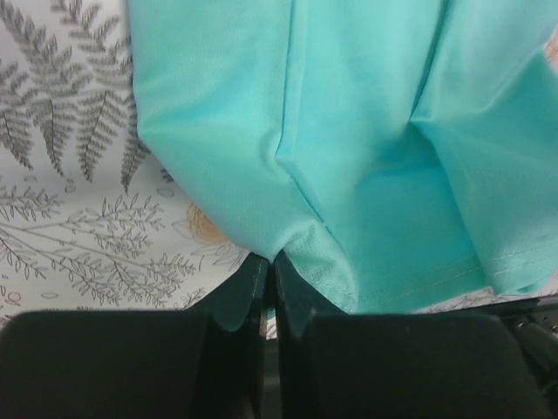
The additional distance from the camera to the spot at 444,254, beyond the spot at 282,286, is 5.0 in.
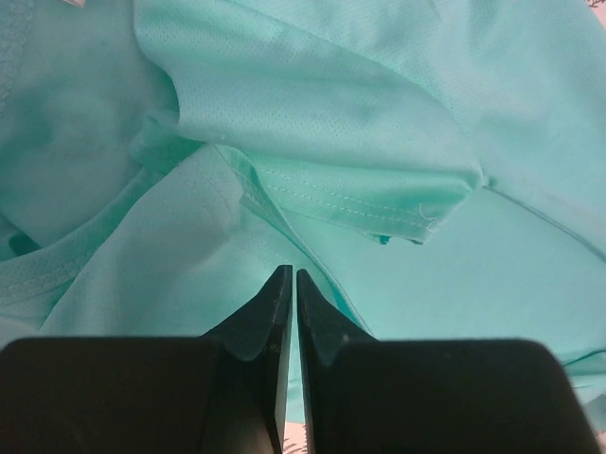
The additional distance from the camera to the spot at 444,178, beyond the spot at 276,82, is 2.5 in.
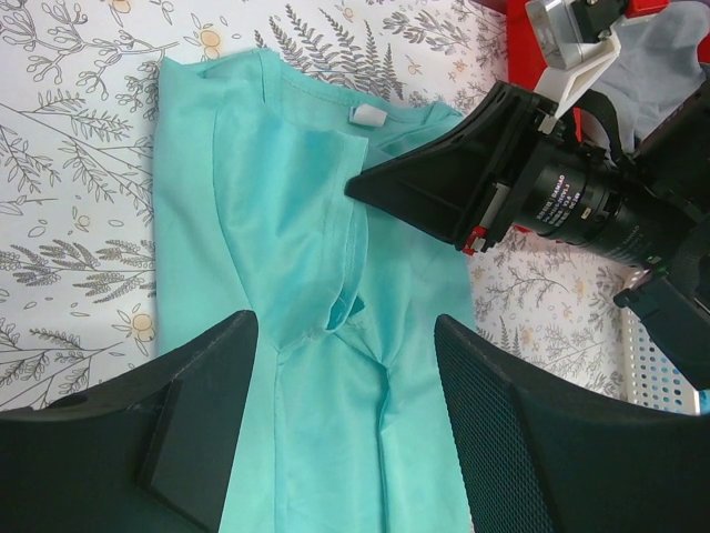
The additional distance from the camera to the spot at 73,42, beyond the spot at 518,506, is 6.9 in.
